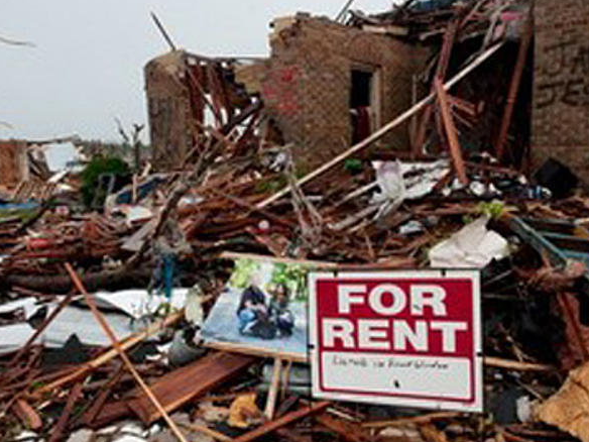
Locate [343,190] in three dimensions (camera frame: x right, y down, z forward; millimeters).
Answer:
(759, -466, 7317)

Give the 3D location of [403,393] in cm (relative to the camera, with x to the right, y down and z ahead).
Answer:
(50, 77, 212)

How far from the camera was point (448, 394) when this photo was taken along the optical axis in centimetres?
204

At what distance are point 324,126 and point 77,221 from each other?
542cm

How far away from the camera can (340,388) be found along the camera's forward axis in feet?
7.37

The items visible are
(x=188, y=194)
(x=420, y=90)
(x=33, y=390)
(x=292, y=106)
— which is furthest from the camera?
(x=420, y=90)

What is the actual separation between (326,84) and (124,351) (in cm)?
820

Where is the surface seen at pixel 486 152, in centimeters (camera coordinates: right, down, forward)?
(419, -148, 1029)

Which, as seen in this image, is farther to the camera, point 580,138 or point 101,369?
point 580,138

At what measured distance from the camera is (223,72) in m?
12.2

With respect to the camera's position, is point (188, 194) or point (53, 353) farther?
point (188, 194)

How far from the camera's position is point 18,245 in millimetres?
6086

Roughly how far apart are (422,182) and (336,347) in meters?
4.97

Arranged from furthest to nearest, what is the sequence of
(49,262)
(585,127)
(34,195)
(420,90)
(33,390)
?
(34,195)
(420,90)
(585,127)
(49,262)
(33,390)

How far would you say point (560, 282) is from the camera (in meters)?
3.46

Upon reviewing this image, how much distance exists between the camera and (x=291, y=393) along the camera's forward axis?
325cm

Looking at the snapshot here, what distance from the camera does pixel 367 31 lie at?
11.7 metres

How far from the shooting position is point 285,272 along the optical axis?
4.30 meters

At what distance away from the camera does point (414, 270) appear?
79.9 inches

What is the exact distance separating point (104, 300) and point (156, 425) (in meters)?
1.67

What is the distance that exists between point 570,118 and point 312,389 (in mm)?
8634

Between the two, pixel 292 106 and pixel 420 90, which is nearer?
pixel 292 106

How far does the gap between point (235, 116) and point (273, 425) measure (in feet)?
30.2
